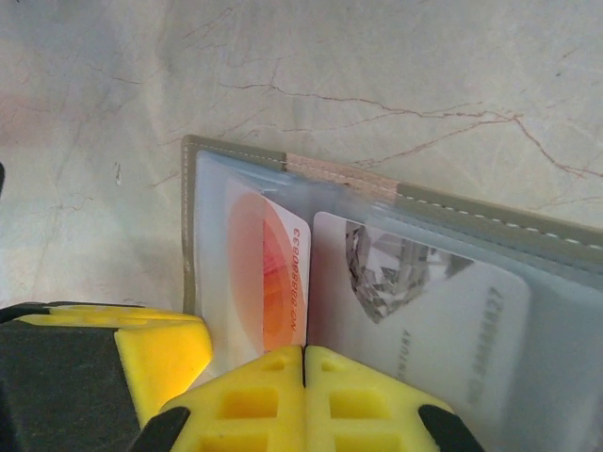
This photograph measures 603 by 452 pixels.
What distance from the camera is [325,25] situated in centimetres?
11.3

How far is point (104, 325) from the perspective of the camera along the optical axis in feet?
0.41

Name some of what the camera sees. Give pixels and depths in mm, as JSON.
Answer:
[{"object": "grey-white card", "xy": [424, 311], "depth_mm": 89}]

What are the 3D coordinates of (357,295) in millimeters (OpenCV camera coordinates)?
(17, 19, 102)

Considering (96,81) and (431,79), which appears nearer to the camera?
(431,79)

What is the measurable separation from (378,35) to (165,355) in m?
0.12

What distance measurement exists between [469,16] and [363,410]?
3.64 inches

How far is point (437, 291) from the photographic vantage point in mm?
87

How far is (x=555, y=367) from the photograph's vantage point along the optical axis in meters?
0.07

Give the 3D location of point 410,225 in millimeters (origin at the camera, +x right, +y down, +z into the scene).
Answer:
(28, 0, 93)

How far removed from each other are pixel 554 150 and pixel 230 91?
108 mm

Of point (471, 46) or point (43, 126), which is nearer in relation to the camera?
point (471, 46)

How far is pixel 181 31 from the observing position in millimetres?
156

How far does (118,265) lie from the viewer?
8.53 inches

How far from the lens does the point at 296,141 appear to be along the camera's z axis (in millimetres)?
125

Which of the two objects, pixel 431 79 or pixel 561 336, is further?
pixel 431 79

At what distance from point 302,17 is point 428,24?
0.139 ft

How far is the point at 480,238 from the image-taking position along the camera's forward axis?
0.08 m
